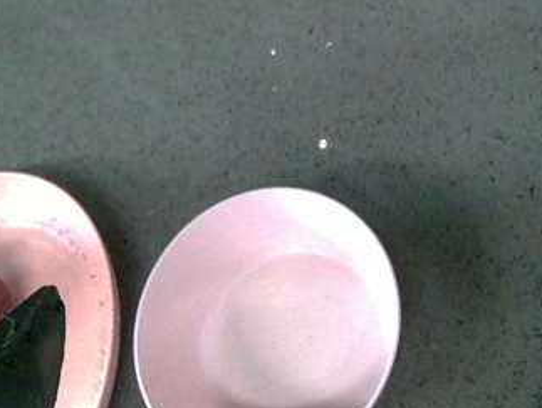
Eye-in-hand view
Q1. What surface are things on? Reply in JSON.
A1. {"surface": "dark grey speckled countertop"}

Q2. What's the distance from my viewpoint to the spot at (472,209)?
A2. 31.7 cm

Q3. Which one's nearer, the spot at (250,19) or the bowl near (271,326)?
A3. the bowl near (271,326)

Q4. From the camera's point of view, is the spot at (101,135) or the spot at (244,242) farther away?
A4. the spot at (101,135)

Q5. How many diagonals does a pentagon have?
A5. A pentagon has five diagonals.

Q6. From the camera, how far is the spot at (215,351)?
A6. 33.0 cm

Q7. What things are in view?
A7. Pale pink bowl, pink plate, black gripper part, reddish object

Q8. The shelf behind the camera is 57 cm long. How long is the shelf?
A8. The shelf is 57 cm long.

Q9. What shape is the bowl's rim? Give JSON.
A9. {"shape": "round"}

